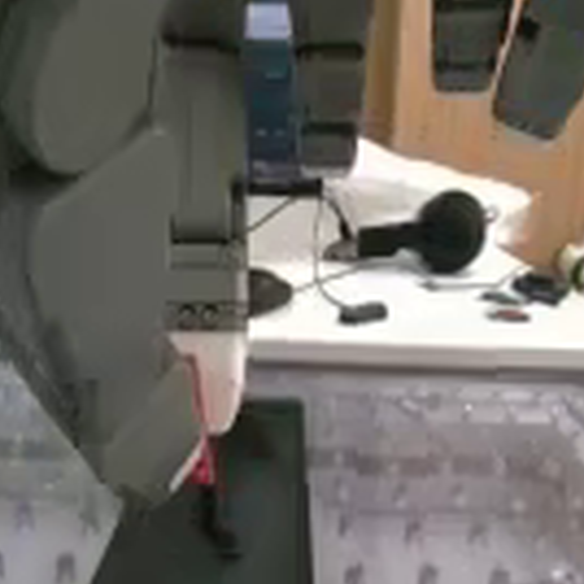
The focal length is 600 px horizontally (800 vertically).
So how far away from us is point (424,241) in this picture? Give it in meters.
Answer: Somewhere near 0.946 m.
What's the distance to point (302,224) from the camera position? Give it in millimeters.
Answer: Maybe 1083 mm.
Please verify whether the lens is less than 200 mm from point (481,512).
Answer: no
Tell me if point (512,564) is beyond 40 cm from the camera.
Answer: no
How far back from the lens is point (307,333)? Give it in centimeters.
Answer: 67.3 cm from the camera.
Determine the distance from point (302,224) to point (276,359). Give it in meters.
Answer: ~0.460 m
